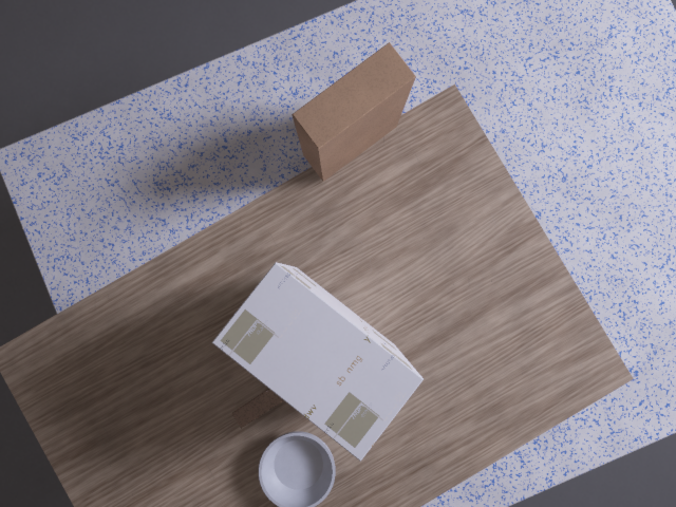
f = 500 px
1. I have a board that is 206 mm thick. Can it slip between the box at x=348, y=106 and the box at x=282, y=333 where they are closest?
Nope
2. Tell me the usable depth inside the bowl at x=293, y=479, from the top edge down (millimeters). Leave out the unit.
22
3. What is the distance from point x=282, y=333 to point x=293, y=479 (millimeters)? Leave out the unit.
277
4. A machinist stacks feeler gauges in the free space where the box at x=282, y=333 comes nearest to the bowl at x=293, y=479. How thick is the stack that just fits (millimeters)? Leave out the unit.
55
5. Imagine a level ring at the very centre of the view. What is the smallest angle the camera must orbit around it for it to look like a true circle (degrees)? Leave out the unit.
3
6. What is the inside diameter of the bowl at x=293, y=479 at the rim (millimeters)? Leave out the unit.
80
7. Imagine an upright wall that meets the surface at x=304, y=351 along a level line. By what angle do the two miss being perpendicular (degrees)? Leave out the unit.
0
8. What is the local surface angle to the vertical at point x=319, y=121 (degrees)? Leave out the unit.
90
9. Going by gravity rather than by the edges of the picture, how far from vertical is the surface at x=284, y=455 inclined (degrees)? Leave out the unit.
90
